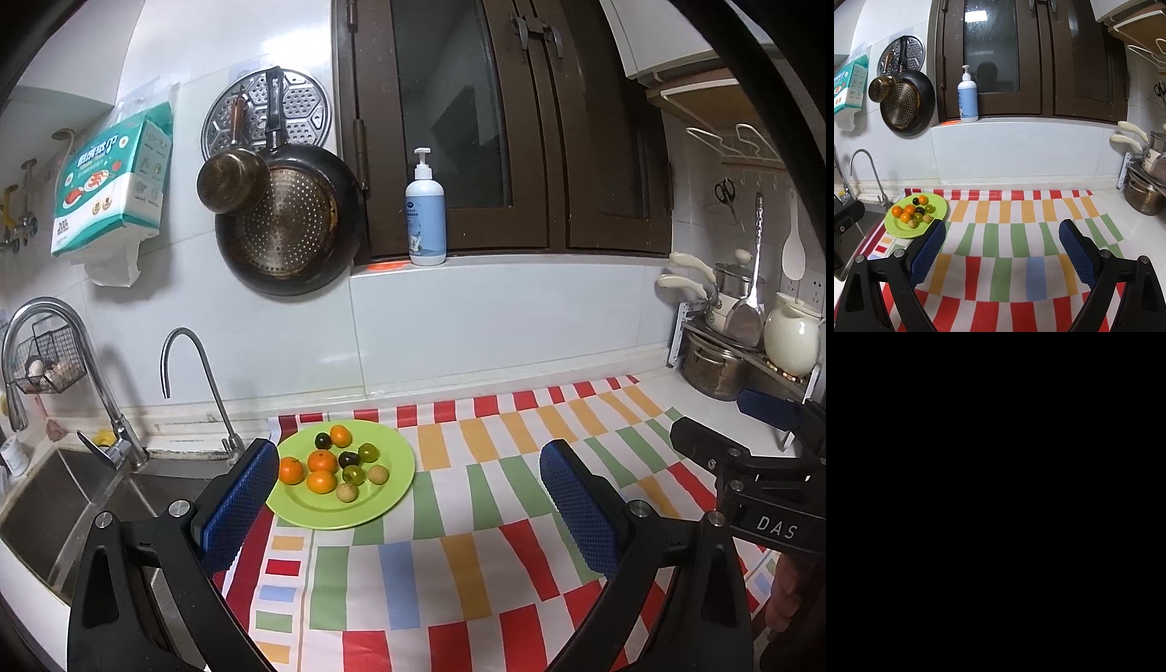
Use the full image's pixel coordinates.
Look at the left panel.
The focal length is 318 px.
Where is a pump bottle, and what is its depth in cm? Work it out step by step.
Location: (425, 212)
Endpoints: (404, 207), (445, 207)
Size in pixels = 445 - 404 = 41 px
Physical size ≈ 6.0 cm
Distance = focal length * physical size / size in pixels = 318 * 6.0 / 41 = 46.5 cm
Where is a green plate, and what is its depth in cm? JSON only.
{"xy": [392, 481], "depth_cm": 38.9}
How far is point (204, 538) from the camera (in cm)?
5.8
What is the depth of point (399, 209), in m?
0.491
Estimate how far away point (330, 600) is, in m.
0.238
